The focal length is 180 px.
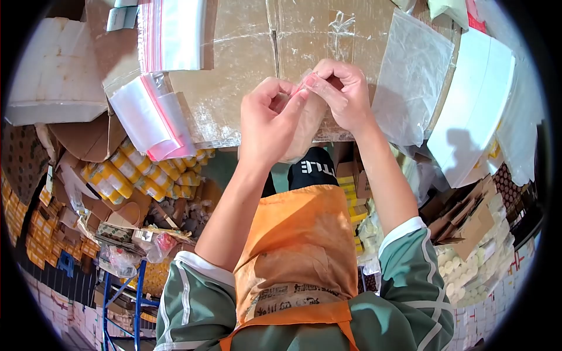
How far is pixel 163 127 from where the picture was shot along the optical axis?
0.370 metres

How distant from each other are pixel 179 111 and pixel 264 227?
35.4cm

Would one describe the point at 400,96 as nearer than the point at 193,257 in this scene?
No

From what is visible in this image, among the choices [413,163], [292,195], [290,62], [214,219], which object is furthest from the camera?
[413,163]

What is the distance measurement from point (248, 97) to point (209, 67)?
0.595 ft

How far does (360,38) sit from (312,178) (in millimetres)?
401

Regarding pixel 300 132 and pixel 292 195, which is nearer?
pixel 300 132

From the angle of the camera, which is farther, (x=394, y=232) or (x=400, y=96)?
(x=400, y=96)

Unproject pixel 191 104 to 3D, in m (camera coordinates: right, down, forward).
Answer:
(-0.191, -0.139, 0.363)

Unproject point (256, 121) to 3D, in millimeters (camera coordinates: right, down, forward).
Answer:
(-20, -49, 199)

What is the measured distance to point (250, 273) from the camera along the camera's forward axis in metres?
0.400

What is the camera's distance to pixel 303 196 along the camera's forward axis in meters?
0.473

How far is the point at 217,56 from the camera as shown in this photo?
0.289 meters

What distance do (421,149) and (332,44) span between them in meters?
0.586

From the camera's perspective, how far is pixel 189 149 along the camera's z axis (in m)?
0.435

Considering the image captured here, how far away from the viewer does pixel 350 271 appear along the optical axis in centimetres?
37.3

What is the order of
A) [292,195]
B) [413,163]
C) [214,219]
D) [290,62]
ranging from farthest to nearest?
[413,163] → [292,195] → [290,62] → [214,219]

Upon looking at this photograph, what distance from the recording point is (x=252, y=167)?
20.8 cm

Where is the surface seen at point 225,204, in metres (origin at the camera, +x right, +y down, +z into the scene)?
(-0.066, 0.052, 0.232)

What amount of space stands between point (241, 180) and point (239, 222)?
6.8 centimetres

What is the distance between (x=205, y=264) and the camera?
0.243m

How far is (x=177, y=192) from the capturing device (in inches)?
40.64

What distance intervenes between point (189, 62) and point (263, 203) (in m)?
0.397
